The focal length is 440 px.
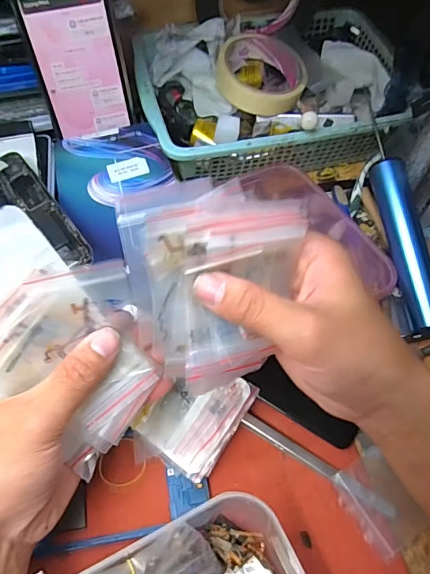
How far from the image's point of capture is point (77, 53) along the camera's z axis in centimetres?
36.8

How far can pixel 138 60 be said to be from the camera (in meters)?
0.450

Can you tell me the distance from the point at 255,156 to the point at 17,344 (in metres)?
0.286

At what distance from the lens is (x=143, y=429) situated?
1.064ft

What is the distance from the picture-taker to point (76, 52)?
0.368 m

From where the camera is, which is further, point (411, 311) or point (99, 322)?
point (411, 311)

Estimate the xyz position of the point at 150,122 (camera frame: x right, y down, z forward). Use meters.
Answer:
(-0.060, -0.151, 0.409)

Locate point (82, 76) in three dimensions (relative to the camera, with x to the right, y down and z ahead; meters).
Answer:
(-0.115, -0.182, 0.382)

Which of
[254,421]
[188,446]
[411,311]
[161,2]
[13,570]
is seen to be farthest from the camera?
[161,2]

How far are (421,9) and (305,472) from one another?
65.2 cm

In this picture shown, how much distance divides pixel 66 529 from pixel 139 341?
149 mm

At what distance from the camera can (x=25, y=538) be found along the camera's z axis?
23.6 centimetres

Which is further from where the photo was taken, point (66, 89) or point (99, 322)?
point (66, 89)

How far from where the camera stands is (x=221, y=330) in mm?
249

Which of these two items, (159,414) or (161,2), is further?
(161,2)

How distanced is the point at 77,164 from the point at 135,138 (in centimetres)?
5.9

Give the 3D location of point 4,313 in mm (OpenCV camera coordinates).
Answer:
(-111, 14, 229)

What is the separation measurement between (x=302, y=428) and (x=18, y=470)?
20.8 centimetres

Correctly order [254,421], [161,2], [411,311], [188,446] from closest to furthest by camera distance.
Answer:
[188,446] < [254,421] < [411,311] < [161,2]

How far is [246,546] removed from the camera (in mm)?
286

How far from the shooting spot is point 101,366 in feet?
0.816

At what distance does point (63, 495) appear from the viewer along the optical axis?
25.6 centimetres

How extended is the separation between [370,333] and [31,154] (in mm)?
317
